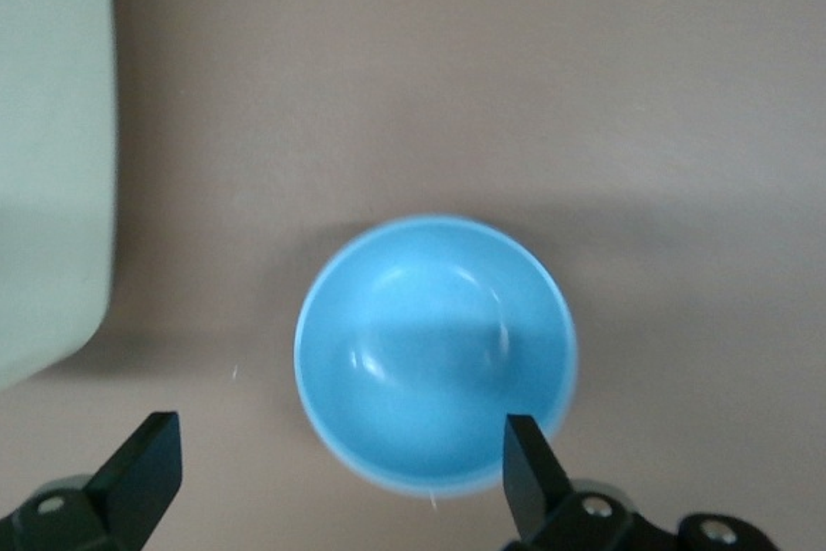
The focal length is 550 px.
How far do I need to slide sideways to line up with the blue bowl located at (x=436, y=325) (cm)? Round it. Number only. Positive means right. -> +4
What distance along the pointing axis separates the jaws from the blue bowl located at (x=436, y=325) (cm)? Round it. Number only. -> 13
